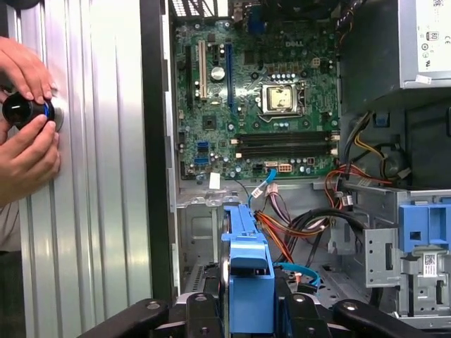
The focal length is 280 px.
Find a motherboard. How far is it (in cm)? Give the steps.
Location: (257, 102)
Endpoints: (176, 100), (337, 96)
Apparent size = √((337 − 176)² + (100 − 96)²) = 161 px
Actual size ≈ 24.8 cm
Depth = focal length × actual size ÷ apparent size = 280 × 24.8 ÷ 161 = 43.1 cm
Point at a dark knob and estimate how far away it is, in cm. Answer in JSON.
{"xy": [21, 110], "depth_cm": 40.8}
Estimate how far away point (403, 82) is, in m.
0.283
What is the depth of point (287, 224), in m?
0.434
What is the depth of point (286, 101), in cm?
42.4
